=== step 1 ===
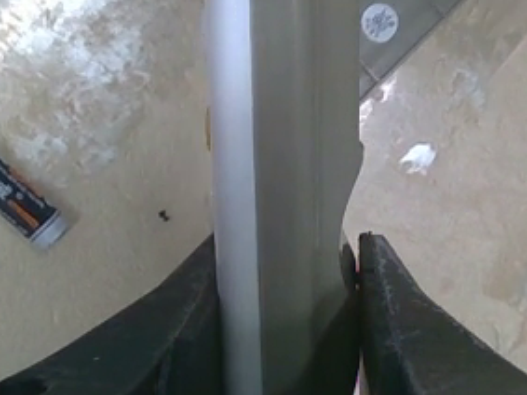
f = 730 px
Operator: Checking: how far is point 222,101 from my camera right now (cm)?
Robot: 9.7
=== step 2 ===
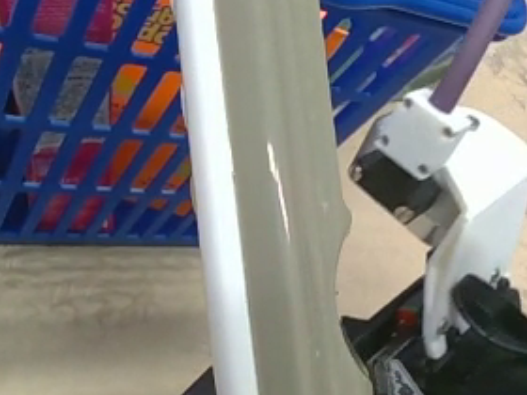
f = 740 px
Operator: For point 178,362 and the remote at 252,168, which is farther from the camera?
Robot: point 178,362
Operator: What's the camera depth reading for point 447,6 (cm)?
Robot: 24.9
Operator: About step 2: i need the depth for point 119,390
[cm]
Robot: 33.7
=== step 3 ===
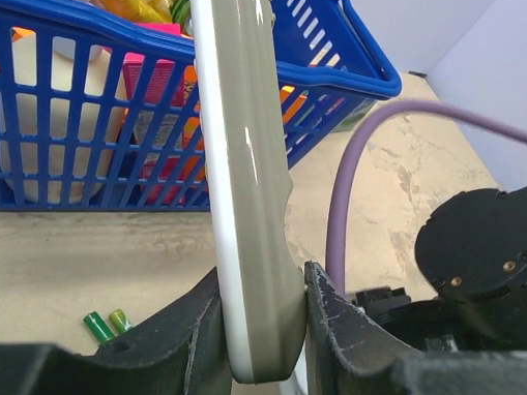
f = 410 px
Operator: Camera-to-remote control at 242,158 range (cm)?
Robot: 10.2
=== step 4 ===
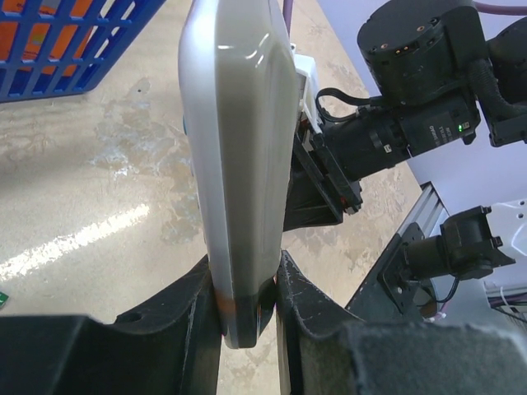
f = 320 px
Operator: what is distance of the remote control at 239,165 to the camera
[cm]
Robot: 7.0
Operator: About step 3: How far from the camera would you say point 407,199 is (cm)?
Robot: 58.5
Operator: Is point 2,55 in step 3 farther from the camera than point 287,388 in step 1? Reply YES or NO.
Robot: YES
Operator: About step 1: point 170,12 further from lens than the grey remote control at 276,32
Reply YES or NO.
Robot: YES
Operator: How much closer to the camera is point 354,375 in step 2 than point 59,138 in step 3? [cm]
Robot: 15.5
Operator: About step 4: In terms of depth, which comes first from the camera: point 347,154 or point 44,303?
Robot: point 44,303
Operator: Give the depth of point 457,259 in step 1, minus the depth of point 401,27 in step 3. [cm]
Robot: -59.9
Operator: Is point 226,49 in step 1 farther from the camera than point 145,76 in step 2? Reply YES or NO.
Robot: NO
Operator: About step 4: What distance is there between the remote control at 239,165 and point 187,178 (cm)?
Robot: 25.6
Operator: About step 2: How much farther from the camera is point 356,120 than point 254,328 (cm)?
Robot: 22.5
